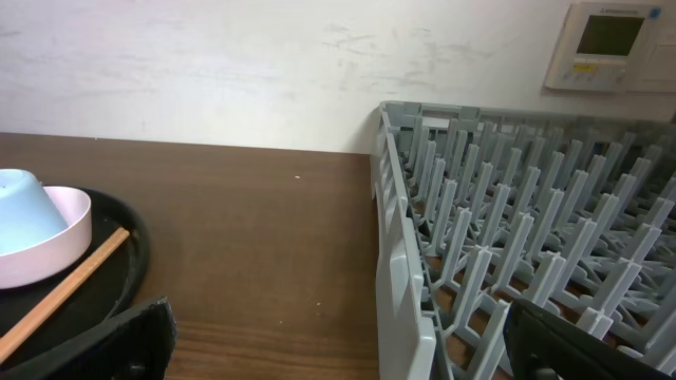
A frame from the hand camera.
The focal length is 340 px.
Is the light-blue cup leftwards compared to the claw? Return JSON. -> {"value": true}
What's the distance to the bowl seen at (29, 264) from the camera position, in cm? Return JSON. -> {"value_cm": 29.4}
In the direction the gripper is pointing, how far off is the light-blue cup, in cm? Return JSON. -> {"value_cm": 18.7}
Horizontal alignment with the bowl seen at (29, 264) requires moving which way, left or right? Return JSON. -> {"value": "left"}
